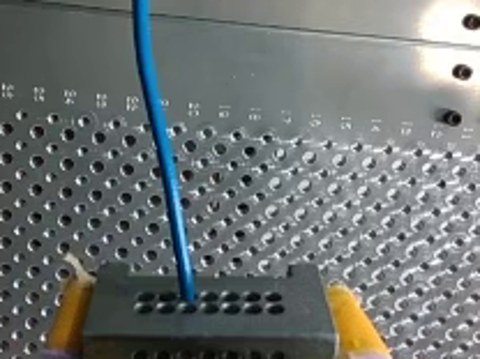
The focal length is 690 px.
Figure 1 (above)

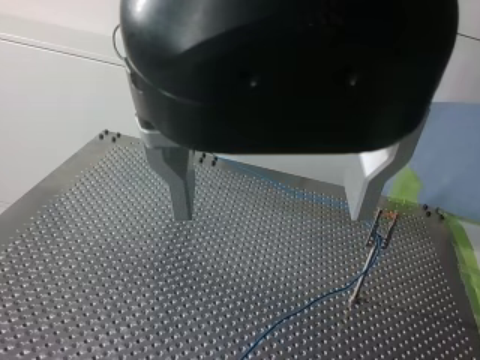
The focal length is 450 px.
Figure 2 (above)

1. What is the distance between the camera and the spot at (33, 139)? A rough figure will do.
~169 cm.
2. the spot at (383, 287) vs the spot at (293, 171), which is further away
The spot at (293, 171).
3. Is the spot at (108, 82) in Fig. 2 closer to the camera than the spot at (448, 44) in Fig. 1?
No.
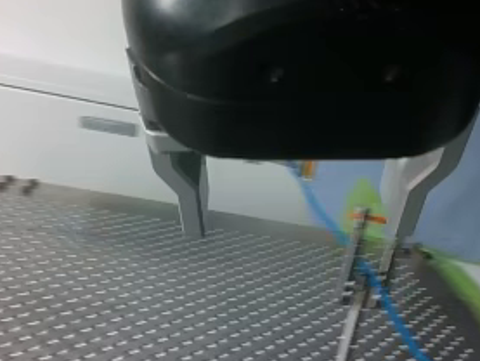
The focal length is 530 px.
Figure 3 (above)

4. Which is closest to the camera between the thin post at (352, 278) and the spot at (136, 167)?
The thin post at (352, 278).
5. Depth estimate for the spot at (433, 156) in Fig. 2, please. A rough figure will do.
~131 cm.
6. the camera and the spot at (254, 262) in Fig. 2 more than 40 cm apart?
Yes.
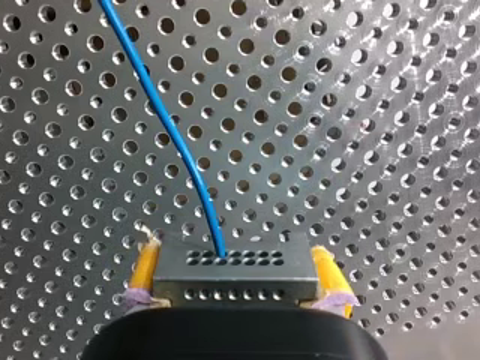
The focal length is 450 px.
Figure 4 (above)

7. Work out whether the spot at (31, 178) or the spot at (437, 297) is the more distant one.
The spot at (437, 297).
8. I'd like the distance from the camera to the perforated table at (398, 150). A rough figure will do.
~28 cm.
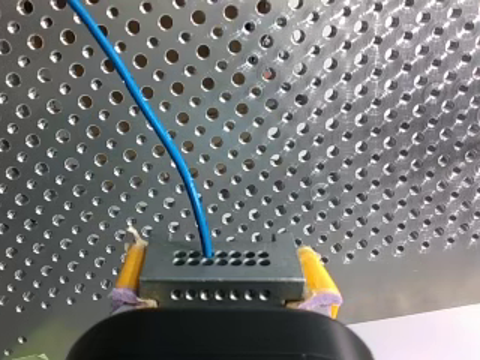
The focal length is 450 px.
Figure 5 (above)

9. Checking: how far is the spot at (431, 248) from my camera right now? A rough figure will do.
~36 cm.
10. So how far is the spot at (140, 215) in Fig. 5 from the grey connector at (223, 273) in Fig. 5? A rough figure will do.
~21 cm.
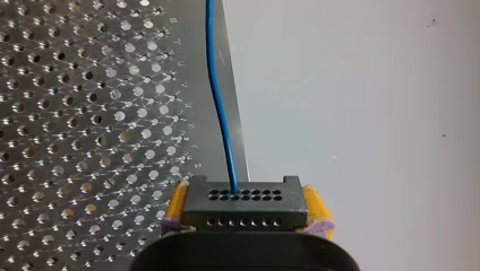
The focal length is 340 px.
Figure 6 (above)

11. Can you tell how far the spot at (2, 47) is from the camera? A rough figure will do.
~29 cm.
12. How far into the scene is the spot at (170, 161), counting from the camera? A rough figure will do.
~33 cm.
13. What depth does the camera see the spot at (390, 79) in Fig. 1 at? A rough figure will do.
~45 cm.
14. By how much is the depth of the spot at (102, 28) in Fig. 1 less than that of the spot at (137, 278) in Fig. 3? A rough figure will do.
8 cm.
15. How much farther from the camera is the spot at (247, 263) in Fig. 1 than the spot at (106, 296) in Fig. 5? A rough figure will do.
13 cm.
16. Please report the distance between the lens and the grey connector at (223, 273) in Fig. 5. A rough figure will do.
~12 cm.
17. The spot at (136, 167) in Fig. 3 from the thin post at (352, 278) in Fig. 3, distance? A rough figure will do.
~91 cm.
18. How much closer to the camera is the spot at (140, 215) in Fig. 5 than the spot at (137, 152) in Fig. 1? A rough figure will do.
13 cm.
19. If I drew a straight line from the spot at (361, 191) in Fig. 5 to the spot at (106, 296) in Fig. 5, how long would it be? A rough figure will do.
~21 cm.
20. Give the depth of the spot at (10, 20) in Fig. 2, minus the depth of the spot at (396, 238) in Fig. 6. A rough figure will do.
126 cm.
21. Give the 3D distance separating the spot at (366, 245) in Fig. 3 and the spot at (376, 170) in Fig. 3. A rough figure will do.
~37 cm.
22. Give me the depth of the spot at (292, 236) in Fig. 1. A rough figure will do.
~48 cm.
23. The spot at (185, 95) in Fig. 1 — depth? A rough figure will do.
~45 cm.
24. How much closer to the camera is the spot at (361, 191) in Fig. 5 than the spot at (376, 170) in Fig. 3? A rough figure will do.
71 cm.
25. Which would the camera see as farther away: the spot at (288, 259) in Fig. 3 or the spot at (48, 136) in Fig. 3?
The spot at (48, 136) in Fig. 3.
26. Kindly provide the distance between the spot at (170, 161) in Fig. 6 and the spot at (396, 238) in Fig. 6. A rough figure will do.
~28 cm.
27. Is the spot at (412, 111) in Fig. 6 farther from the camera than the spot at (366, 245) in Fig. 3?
No.
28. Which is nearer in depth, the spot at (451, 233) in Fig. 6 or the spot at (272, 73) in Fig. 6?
The spot at (272, 73) in Fig. 6.
